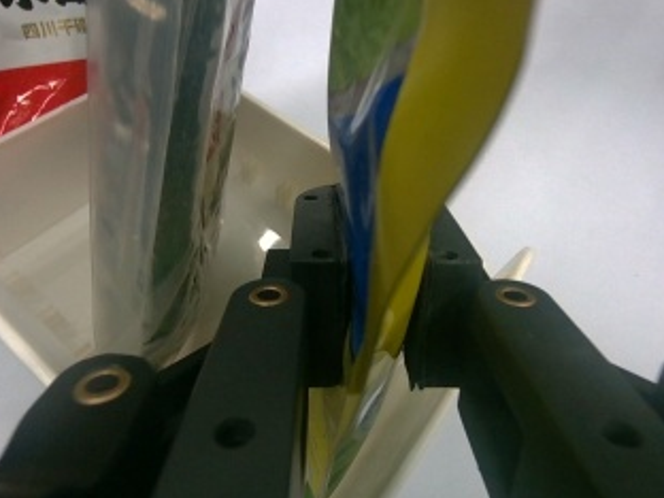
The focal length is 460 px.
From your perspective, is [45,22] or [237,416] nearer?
[237,416]

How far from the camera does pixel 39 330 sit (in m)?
0.190

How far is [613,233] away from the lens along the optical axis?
0.888 feet

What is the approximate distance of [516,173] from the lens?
290 millimetres

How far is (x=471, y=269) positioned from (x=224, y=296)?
0.160m

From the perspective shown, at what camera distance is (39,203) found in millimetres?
213

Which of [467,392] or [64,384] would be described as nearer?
[64,384]

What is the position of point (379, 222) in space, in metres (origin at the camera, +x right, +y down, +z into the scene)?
(0.008, -0.004, 0.074)

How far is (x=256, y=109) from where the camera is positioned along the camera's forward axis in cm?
22.8

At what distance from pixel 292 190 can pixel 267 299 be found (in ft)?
0.555

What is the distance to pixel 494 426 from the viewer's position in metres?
0.070

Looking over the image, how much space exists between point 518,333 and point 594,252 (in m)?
0.229

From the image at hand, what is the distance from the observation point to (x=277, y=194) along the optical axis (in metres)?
0.251

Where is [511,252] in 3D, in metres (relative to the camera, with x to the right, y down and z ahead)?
(0.100, 0.002, 0.255)

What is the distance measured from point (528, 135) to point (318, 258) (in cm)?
27.7

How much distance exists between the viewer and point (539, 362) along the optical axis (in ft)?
0.203

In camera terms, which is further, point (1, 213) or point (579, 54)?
point (579, 54)

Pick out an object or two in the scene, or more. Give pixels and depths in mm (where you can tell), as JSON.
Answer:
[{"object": "yellow pouch", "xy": [437, 120]}, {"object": "tray", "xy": [1, 194], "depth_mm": 195}]
